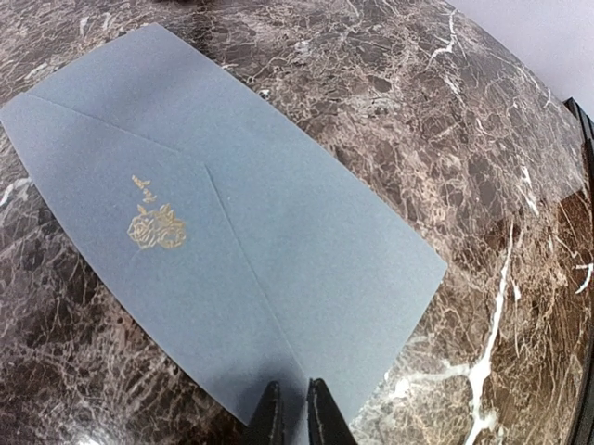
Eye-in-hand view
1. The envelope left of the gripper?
Yes.
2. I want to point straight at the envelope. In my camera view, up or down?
Up.
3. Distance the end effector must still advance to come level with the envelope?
About 47 millimetres.
